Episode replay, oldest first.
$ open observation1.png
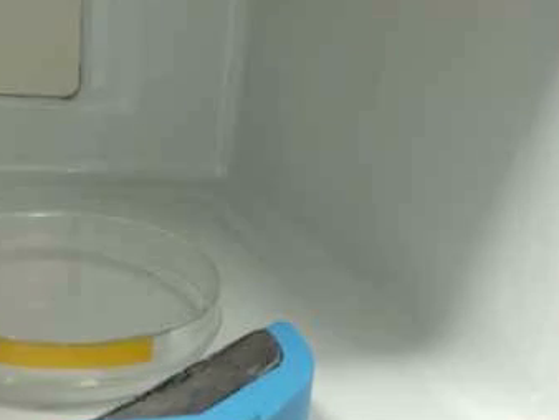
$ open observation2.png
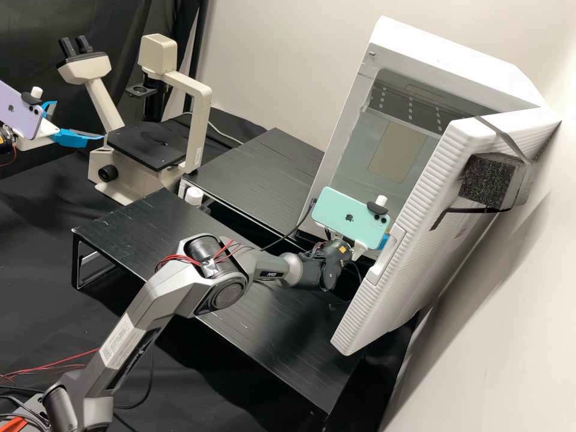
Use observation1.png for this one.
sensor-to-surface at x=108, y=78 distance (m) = 0.352
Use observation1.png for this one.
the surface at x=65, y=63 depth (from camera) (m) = 0.341
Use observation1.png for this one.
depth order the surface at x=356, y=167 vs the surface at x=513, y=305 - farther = surface at x=356, y=167
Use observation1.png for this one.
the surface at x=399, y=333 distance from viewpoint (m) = 0.247
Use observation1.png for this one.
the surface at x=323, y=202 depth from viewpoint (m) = 0.309
